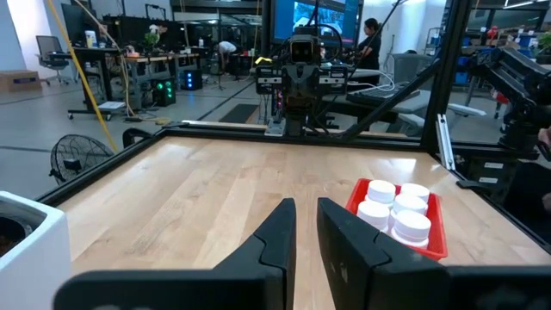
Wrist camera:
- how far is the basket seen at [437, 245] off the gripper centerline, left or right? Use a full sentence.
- Relative to the jaws, the side-to-side position of the basket seen at [437, 245] is 15.4 cm to the right.
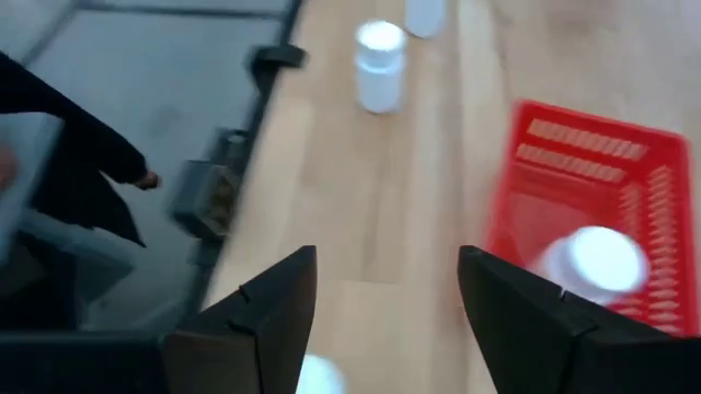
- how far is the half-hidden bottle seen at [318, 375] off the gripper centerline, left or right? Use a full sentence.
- Relative to the jaws, the side-to-side position of the half-hidden bottle seen at [318, 375] is 3.2 cm to the left.
